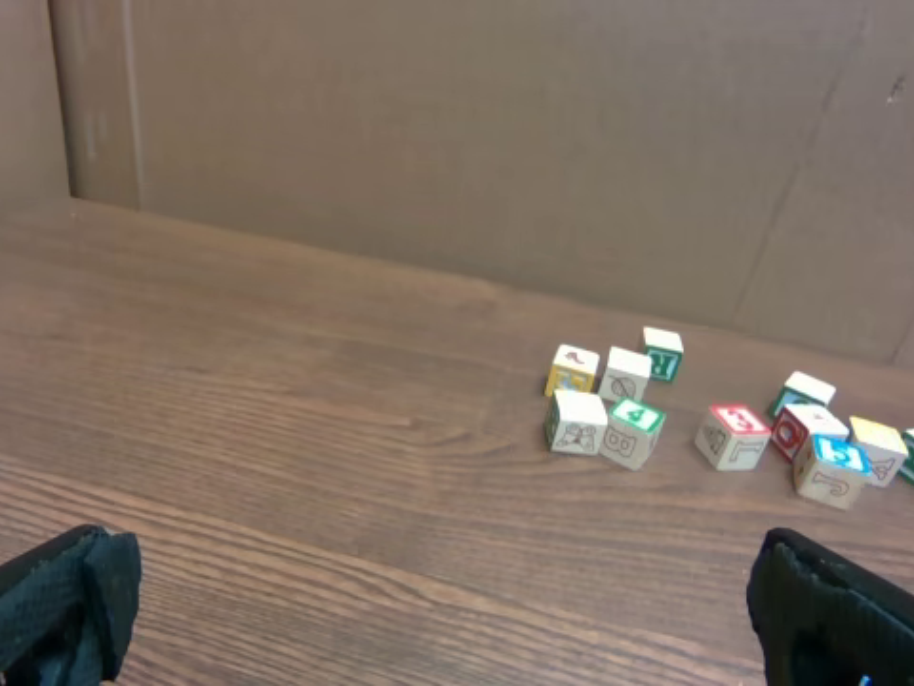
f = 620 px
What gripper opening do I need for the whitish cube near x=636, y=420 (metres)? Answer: The whitish cube near x=636, y=420 has a width of 0.029 meters.
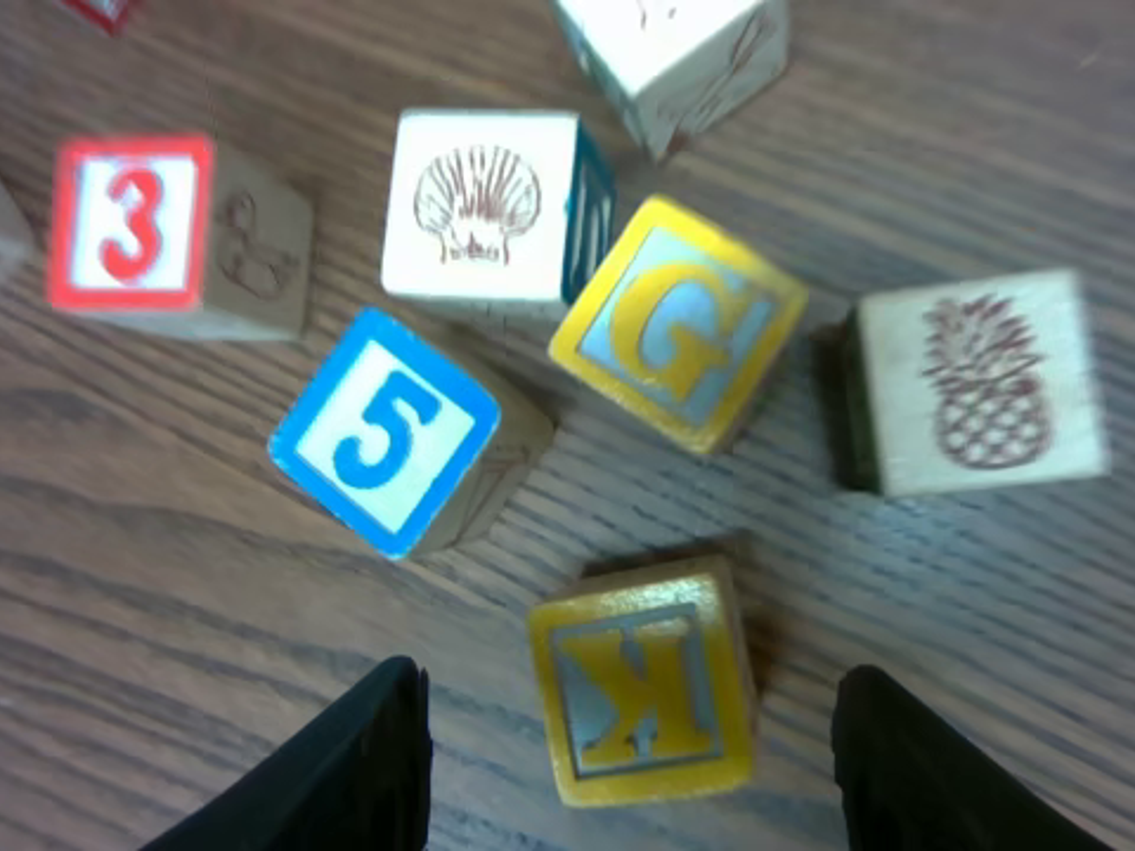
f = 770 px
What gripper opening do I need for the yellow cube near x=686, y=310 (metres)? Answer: The yellow cube near x=686, y=310 has a width of 0.029 meters.
